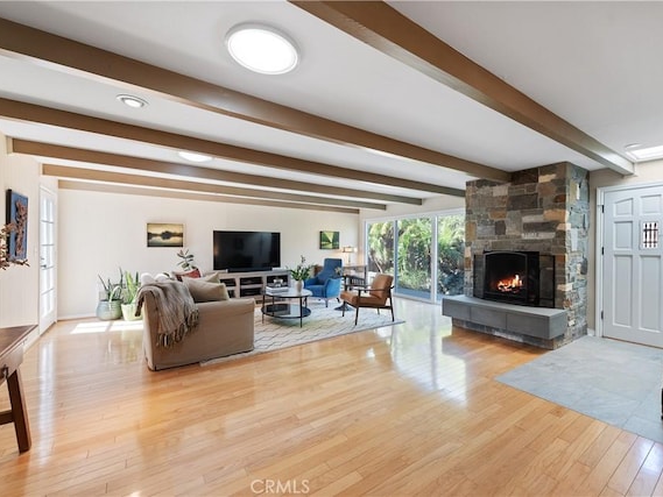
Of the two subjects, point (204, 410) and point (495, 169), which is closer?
point (204, 410)

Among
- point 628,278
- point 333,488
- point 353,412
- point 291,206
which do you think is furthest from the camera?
point 291,206

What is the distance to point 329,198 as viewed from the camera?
774 cm

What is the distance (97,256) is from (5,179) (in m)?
2.70

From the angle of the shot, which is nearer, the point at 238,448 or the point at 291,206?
the point at 238,448

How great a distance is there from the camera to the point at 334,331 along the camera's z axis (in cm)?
479

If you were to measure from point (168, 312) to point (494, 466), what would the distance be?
3135 millimetres

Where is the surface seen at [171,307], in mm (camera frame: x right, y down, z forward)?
(-1659, 624, 3377)

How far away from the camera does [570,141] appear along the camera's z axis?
2.79 m

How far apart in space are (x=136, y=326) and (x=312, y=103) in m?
4.69

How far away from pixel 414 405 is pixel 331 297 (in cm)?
419

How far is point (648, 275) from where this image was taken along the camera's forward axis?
385 centimetres

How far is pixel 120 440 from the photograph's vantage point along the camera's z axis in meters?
2.24

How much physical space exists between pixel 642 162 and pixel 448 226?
3.38 metres

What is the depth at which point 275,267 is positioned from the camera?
7.77m

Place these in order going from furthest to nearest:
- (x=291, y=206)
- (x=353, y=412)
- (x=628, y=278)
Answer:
(x=291, y=206) → (x=628, y=278) → (x=353, y=412)

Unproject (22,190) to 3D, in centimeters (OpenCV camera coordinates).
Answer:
(-372, -70, 400)

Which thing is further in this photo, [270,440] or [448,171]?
[448,171]

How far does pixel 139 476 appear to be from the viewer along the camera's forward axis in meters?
1.90

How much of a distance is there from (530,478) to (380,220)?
23.6 ft

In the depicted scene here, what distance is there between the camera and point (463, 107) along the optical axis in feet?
8.16

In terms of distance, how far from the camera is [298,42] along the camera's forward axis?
1.71 metres

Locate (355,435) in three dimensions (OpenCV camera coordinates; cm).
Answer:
(18, 133, 222)
